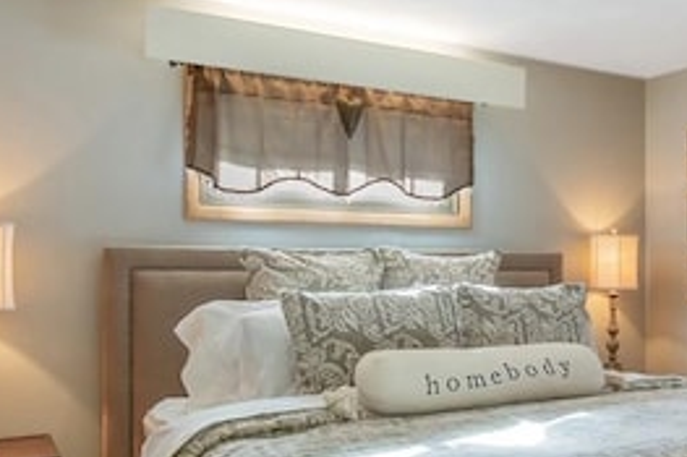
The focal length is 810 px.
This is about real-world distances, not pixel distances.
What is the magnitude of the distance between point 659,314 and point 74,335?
275 centimetres

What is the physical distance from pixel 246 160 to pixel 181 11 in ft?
1.91

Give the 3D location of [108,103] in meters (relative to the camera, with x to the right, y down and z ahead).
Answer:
(-0.81, -0.44, 3.23)

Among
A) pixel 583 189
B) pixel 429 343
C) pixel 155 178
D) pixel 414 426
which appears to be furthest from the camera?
pixel 583 189

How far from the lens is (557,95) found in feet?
13.1

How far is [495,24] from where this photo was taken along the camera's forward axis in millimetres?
3449

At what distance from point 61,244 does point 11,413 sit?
0.60 m

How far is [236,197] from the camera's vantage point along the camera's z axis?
3.43 metres

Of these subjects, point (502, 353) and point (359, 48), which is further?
point (359, 48)

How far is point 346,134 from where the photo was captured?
3.54 m

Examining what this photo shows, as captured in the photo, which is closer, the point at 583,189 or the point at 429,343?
the point at 429,343

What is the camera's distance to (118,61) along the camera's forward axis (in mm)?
3246

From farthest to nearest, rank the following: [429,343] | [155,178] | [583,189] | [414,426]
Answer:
[583,189], [155,178], [429,343], [414,426]

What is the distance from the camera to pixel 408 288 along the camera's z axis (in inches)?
119

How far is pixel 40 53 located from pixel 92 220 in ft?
1.95

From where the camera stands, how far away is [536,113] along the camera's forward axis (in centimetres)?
395

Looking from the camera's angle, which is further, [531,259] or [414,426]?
[531,259]

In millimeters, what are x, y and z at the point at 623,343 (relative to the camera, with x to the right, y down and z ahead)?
(1468, 601, 4051)

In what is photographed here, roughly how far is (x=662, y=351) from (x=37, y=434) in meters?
2.86

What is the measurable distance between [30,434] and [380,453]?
1.67 m

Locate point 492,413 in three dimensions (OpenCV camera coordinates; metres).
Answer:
(0.43, 0.53, 2.26)

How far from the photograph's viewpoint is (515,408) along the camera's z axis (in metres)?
2.33

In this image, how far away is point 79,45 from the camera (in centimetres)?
320
